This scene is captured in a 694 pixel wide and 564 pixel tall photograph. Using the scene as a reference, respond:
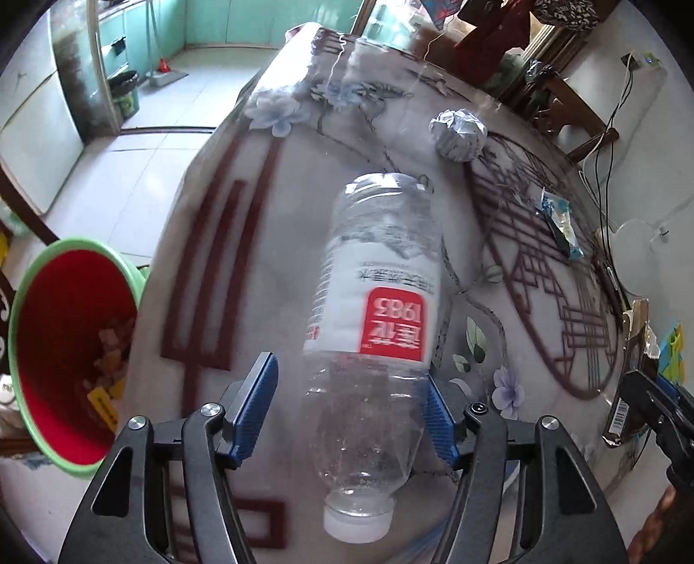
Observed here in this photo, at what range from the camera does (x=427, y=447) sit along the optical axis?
0.136m

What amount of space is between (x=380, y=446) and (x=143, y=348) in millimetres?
129

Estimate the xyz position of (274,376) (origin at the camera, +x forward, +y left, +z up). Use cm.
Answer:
(10.9, 2.9, -4.0)

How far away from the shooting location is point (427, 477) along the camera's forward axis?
5.07 inches

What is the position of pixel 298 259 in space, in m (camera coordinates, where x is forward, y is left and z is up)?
(0.157, 0.026, 0.015)

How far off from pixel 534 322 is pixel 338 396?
211 mm

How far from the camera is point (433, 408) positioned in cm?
8.7

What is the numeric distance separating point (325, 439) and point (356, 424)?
0.016 meters

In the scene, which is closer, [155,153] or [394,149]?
[394,149]

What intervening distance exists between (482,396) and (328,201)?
0.177 meters

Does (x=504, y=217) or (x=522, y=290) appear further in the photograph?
(x=504, y=217)

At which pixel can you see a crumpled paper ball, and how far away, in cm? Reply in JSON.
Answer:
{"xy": [458, 135], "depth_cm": 21.2}

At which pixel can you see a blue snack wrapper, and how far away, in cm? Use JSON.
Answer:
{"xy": [559, 221], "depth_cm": 26.8}

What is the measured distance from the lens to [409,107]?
27.0 cm

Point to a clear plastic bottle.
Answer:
(373, 329)

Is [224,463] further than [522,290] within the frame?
No

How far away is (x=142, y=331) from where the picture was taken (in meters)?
0.117

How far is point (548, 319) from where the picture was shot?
8.23 inches

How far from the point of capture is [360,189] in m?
0.116

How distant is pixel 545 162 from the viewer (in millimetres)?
382
